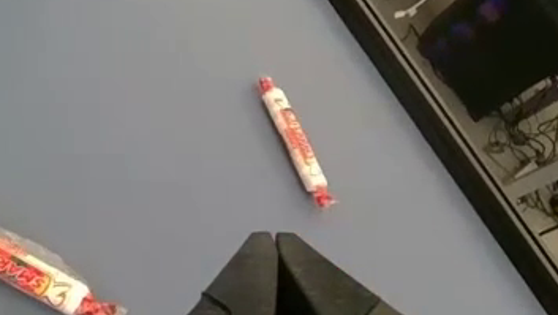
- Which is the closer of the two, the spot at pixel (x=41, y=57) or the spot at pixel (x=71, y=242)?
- The spot at pixel (x=71, y=242)
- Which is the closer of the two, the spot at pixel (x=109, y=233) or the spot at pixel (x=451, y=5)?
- The spot at pixel (x=109, y=233)
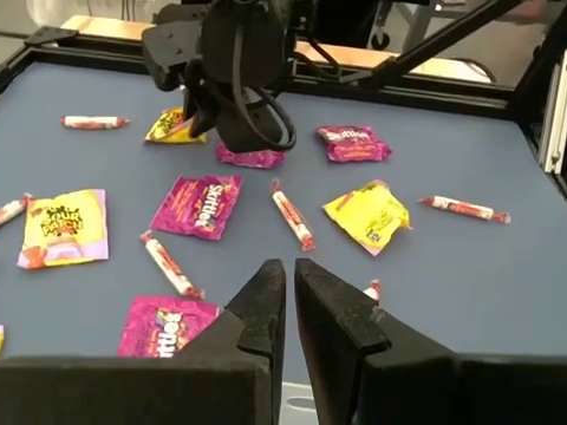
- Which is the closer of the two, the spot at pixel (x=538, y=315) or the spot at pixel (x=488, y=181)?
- The spot at pixel (x=538, y=315)
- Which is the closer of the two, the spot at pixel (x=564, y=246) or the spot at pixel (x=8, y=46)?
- The spot at pixel (x=564, y=246)
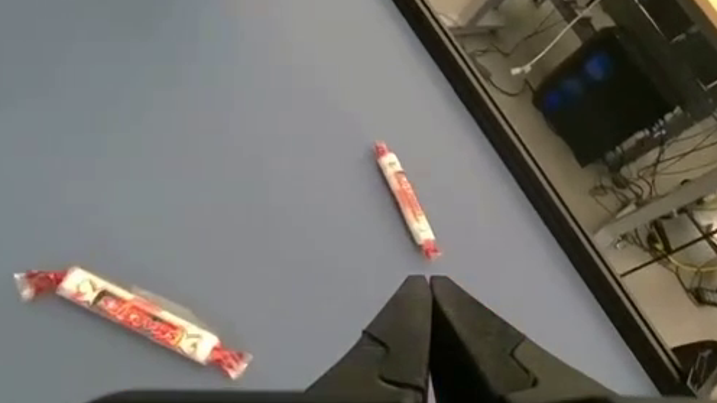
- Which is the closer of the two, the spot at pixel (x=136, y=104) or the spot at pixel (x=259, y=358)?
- The spot at pixel (x=259, y=358)
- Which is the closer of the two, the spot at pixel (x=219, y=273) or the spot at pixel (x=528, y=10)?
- The spot at pixel (x=219, y=273)
